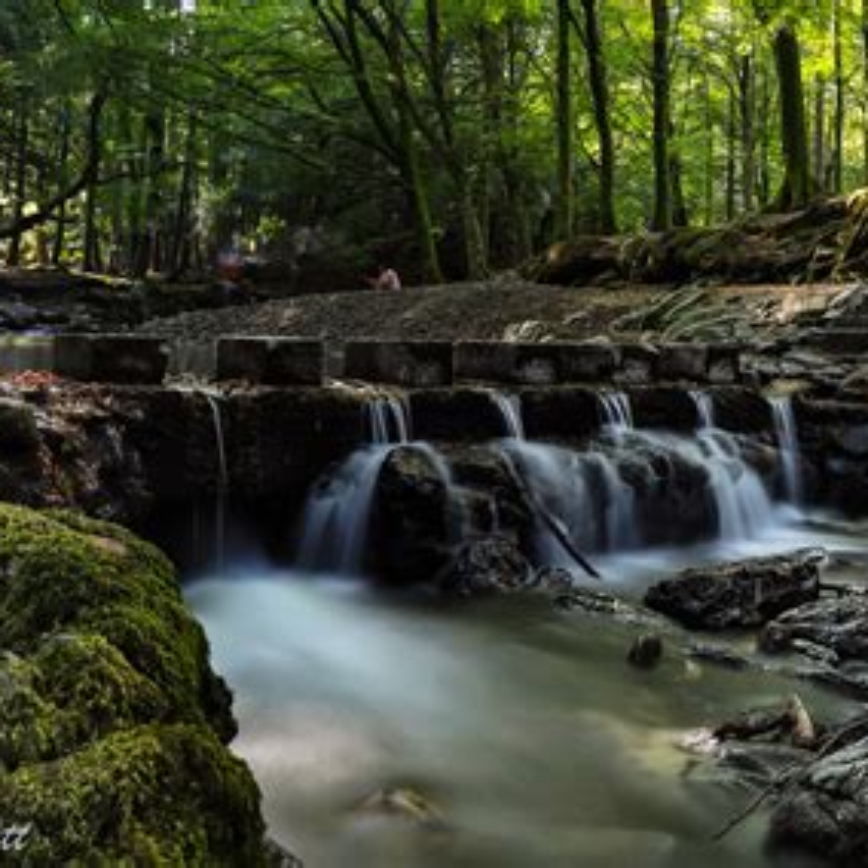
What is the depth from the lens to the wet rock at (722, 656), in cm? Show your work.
Edge pixels: (687, 649), (750, 663)
Actual span parallel to the image plane ≈ 33.0 cm
Span in pixels = √((750 − 687)² + (663 − 649)²) = 65 px
Focal length ≈ 990 px
Distance = focal length × actual span / span in pixels = 990 × 33.0 / 65 = 502.6 cm
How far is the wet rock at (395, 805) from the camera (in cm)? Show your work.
Edge pixels: (360, 802), (441, 818)
Actual span parallel to the image plane ≈ 28.7 cm
Span in pixels = √((441 − 360)² + (818 − 802)²) = 83 px
Distance = focal length × actual span / span in pixels = 990 × 28.7 / 83 = 342.3 cm
